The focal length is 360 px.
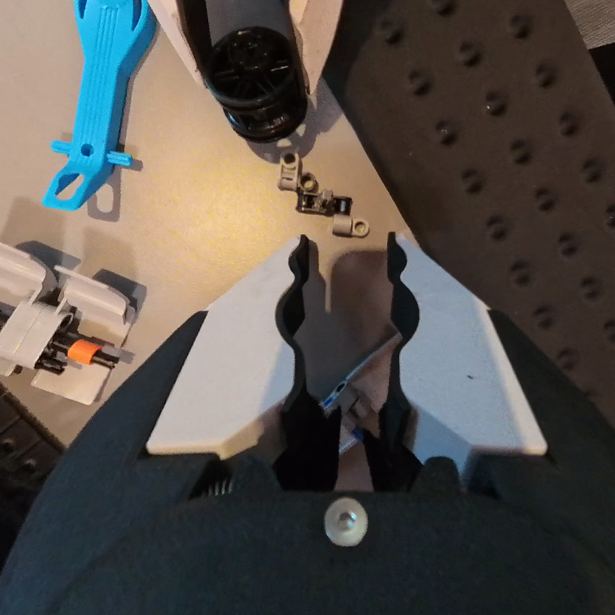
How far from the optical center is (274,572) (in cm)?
4.9

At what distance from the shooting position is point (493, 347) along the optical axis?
78mm

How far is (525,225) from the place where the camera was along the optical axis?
13.3cm

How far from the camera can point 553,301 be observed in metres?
0.138

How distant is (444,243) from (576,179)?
0.060 metres

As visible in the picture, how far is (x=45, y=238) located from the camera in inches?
6.06

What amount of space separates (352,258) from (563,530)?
119mm

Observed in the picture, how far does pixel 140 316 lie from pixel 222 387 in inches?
3.84

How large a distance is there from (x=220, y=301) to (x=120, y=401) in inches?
1.33

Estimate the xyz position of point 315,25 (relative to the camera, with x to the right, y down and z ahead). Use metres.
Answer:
(0.003, -0.082, 0.095)

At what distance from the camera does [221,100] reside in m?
0.110

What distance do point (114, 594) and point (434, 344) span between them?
67 mm

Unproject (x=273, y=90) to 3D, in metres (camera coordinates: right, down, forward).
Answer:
(-0.010, -0.068, 0.106)

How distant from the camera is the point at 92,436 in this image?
7.2cm

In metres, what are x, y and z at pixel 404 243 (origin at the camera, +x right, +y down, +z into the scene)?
(0.034, -0.023, 0.118)

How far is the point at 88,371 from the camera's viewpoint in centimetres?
15.9

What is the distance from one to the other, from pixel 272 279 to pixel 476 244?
3.39 inches

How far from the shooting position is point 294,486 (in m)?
0.166
